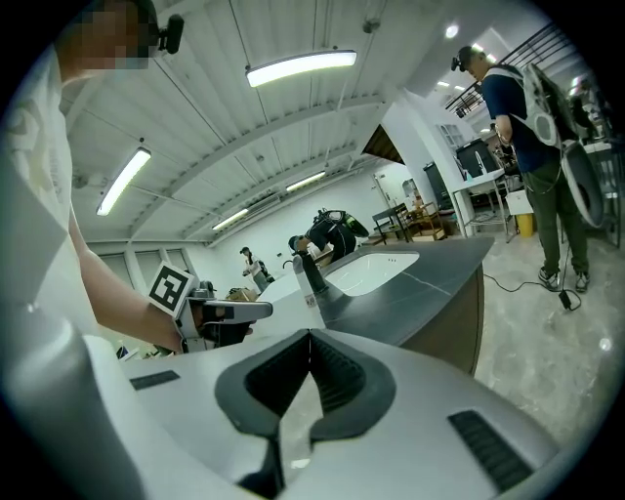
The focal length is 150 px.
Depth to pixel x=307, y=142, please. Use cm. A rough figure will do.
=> ~262 centimetres
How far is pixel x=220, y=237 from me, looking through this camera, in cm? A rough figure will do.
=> ~399 centimetres
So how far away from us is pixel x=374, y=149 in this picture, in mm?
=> ~3513 millimetres
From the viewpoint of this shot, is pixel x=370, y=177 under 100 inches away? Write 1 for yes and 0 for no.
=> 0
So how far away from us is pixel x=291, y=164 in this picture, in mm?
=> ~3217 millimetres
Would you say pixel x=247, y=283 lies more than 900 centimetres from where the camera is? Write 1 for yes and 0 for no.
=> 0
